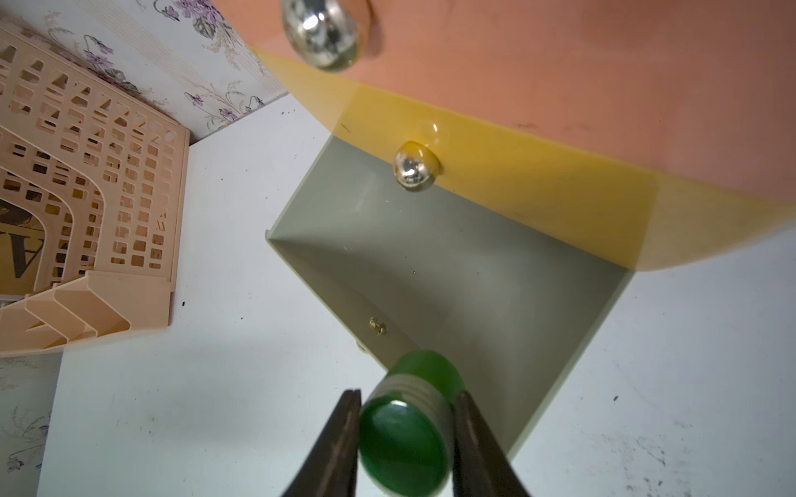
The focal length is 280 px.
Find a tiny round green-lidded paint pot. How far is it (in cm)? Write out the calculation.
Position in the image: (407, 409)
Opposite edges: (361, 414), (453, 429)
Apparent span = √((453 − 361)² + (429 − 414)²) = 93 px
Actual span ≈ 2.6 cm
Distance = focal length × actual span / apparent span = 280 × 2.6 / 93 = 7.8 cm
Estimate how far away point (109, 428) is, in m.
0.408
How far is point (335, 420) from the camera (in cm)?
7.8
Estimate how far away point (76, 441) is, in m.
0.434
